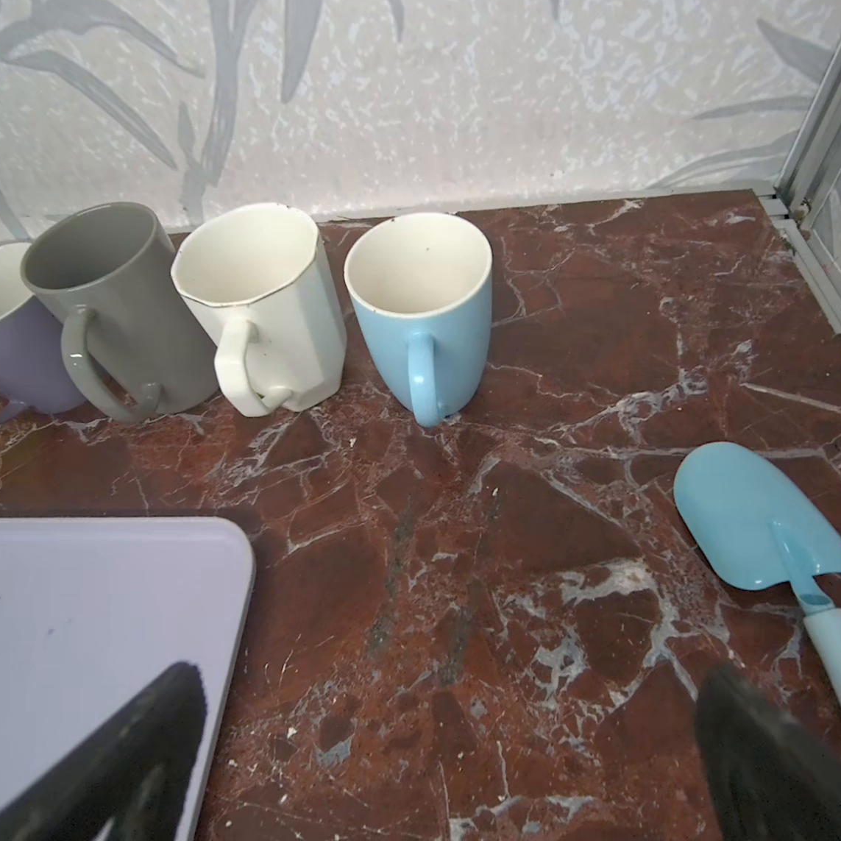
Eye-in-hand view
In the approach direction, what's the distance between the fingertips and the light blue spatula located at x=766, y=538, in inches?
Approx. 5.4 in
In the approach direction, what's the distance between the fingertips and the grey mug located at x=158, y=349, in inches?
Approx. 9.6 in
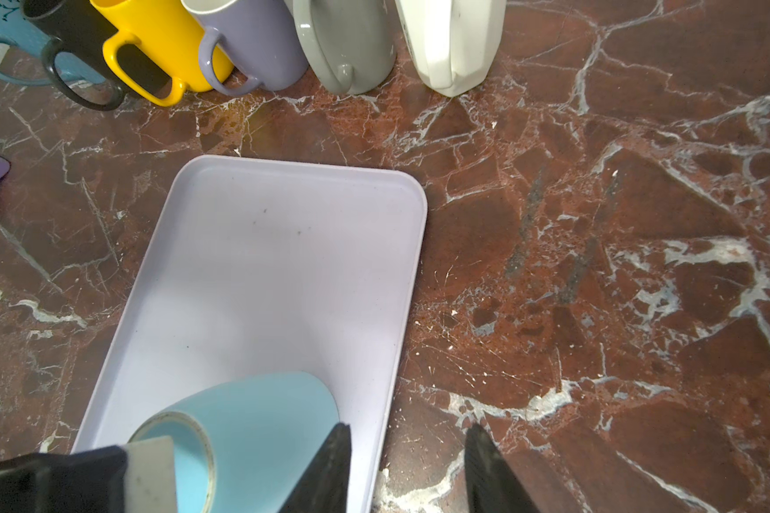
In the approach direction, what's the distance between the fingertips and the yellow mug located at x=154, y=24, in inches?
Approx. 10.9 in
In the approach direction, what's the distance between the fingertips and the white mug located at x=445, y=20, in inches?
Approx. 6.1 in
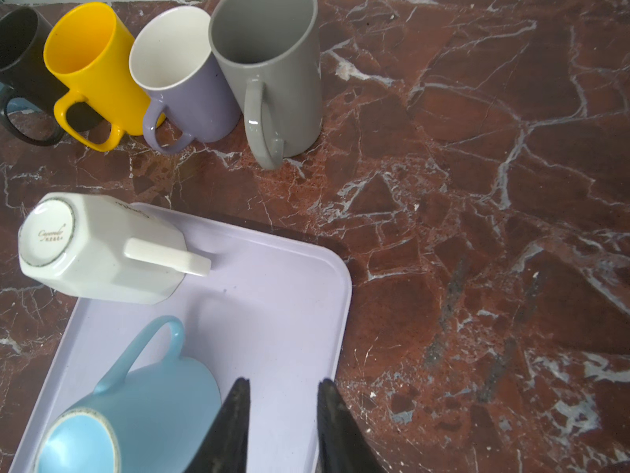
In the approach direction, what's the distance between the fingertips and the grey mug located at x=262, y=33, in inches?
Approx. 8.4 in
In the approach direction, what's the distance between the fingertips and the lilac tray located at x=262, y=314, in inches?
Approx. 5.2 in
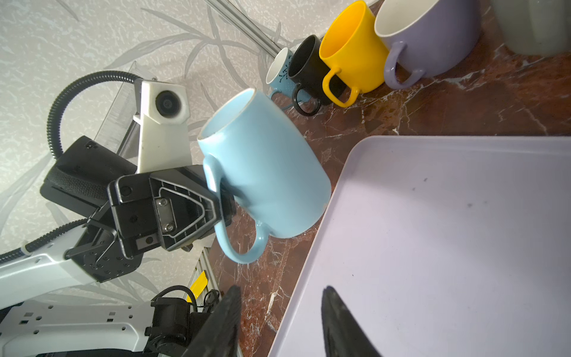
In the approach direction, what's the distance between the fingertips and the yellow mug located at x=354, y=52, in inches?
Approx. 10.3 in
In the approach direction, what's the distance between the fingertips and the blue patterned mug located at x=278, y=79, in inches?
Approx. 16.8 in
